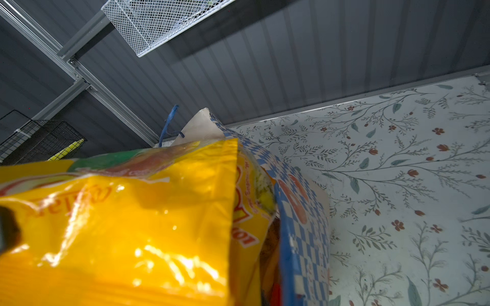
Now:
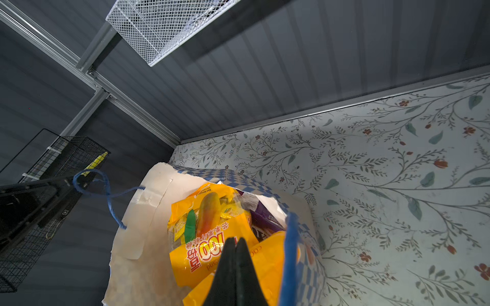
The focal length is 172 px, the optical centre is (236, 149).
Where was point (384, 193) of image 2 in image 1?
[334, 175]
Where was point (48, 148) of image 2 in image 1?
[17, 130]
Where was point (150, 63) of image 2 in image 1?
[139, 54]
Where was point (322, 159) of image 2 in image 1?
[288, 151]
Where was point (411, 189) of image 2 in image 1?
[352, 171]
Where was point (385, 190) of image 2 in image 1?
[334, 173]
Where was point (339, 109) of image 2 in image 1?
[304, 112]
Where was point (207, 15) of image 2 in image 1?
[196, 16]
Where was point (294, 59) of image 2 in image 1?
[267, 66]
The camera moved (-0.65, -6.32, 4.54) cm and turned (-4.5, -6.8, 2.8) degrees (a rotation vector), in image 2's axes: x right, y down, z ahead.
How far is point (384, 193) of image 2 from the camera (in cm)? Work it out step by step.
Same point in image 1: (334, 175)
Lens distortion: small
Corrected for the turn = (334, 175) rotated by (4.5, 6.8, -2.8) degrees = (363, 157)
Disparity in y = 157 - 193 = -36 px
Pixels from centre = 157 - 149 = 8 px
Depth = (focal length * move down - pixels from centre * move ahead) / disparity = (172 * (-6.32) - 8 * 4.54) / (-36) = (-1087.04 - 36.32) / (-36) = -1123.36 / (-36) = 31.2 cm
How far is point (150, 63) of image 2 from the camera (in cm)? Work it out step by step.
Same point in image 1: (139, 54)
Lens distortion: small, but non-square pixels can throw off triangulation
Depth by eye: about 39.5 cm
